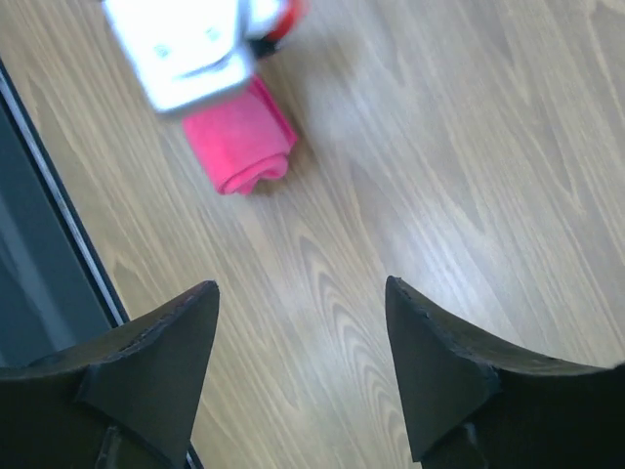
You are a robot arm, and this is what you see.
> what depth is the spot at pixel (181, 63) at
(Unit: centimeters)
14.5
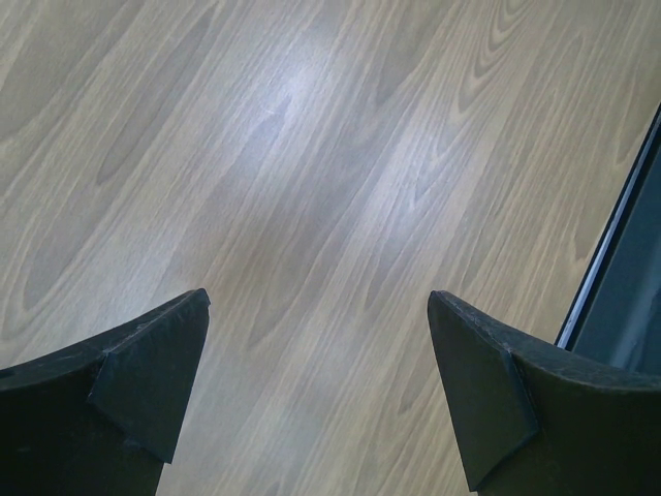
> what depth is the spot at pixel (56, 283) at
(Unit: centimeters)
27.1
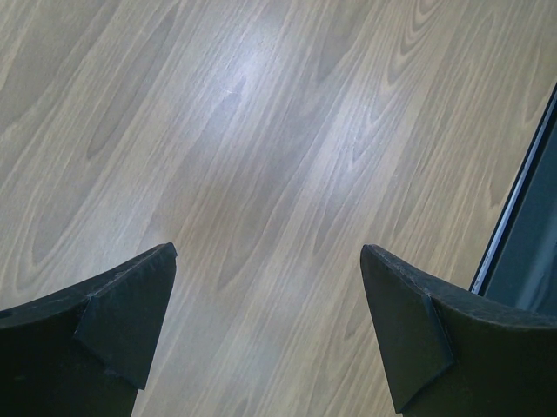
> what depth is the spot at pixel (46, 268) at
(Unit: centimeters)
27.5
